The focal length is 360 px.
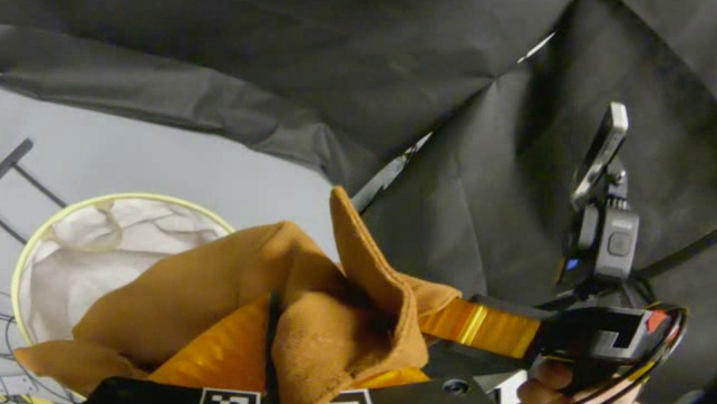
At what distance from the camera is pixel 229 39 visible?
2.288 ft

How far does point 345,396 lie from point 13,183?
1.017 meters

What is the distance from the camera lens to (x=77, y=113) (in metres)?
0.793

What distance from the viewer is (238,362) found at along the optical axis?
0.329 feet

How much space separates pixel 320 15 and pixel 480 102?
1.594ft

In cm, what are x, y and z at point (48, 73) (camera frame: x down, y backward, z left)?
(-36.9, -66.5, 85.4)

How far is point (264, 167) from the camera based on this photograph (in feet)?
3.883

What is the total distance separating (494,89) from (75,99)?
1.192 metres

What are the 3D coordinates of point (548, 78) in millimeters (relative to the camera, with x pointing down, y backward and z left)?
(-324, -784, -501)

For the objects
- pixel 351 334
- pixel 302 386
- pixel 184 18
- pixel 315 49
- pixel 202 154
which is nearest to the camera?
pixel 302 386

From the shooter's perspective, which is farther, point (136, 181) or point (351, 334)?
point (136, 181)

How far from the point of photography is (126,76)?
2.513 ft

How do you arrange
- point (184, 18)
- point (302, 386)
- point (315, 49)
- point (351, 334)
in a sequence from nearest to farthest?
point (302, 386), point (351, 334), point (184, 18), point (315, 49)

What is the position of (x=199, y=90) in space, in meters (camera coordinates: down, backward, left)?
(-0.337, -0.878, 0.434)

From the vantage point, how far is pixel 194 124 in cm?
99.1

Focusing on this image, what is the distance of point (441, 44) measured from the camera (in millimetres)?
773

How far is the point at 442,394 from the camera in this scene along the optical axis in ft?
0.266

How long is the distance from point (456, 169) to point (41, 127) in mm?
1165

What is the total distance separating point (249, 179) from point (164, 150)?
29.5 cm

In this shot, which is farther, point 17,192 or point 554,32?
point 554,32

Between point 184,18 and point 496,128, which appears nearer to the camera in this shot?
point 184,18

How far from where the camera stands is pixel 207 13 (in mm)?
609

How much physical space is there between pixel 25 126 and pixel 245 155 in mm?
730
